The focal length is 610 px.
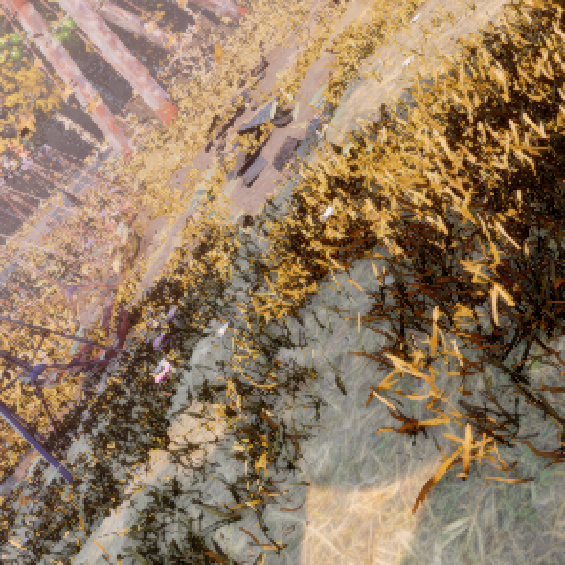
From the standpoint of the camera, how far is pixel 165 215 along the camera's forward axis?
26985mm

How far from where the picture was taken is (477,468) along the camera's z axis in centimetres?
389

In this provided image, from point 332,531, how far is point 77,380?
18.4 meters

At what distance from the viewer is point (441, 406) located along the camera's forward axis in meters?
4.43

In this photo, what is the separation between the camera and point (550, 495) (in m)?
3.38

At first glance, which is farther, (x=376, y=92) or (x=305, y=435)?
(x=376, y=92)

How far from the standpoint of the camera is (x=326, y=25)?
2021cm

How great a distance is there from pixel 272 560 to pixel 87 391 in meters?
15.2

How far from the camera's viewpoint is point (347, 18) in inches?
729

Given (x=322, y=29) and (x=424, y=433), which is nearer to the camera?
(x=424, y=433)

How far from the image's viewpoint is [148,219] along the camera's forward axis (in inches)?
1239

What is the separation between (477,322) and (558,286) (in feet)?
2.58

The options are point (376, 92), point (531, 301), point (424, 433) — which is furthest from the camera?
point (376, 92)

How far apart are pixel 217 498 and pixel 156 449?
223 cm

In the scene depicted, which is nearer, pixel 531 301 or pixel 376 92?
pixel 531 301

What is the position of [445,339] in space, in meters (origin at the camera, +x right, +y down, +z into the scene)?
(1.28, 0.42, 4.77)

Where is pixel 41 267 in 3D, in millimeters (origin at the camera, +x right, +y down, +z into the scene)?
(-21519, -2039, 60297)

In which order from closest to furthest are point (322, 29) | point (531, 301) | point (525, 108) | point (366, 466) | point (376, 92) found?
1. point (531, 301)
2. point (366, 466)
3. point (525, 108)
4. point (376, 92)
5. point (322, 29)

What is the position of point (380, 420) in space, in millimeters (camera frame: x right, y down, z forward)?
(785, 1021, 4933)

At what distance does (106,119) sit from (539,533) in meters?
55.7

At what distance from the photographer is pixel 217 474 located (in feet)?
22.1

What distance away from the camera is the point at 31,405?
77.1 feet

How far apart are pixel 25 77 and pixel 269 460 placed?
193ft
